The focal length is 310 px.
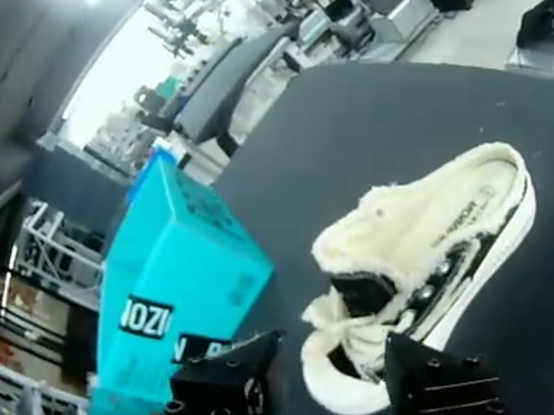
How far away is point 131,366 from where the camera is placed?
345 millimetres

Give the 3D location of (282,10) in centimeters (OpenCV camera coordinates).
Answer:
(-4.8, -239.9, 320.9)

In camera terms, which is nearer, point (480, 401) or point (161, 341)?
point (480, 401)

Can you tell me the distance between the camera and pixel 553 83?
0.211m

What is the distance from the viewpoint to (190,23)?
1.246 metres

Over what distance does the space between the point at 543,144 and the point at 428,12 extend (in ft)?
6.665

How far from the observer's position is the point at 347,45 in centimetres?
214.6

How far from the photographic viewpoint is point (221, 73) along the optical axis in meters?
1.800

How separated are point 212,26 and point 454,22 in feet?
12.773

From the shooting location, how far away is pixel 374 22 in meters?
1.683

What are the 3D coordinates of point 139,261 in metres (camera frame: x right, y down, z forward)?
(-0.349, 0.128, 0.710)

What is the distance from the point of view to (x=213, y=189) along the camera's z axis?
28.88 inches

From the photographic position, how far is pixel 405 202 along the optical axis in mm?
204

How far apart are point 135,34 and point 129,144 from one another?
189.0cm

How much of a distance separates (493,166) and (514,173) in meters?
0.021

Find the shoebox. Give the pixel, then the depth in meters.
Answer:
(174,270), 0.341 meters

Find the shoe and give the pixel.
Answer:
[427,256]

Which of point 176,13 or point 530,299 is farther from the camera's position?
point 176,13

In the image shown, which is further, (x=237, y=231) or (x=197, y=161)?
(x=197, y=161)
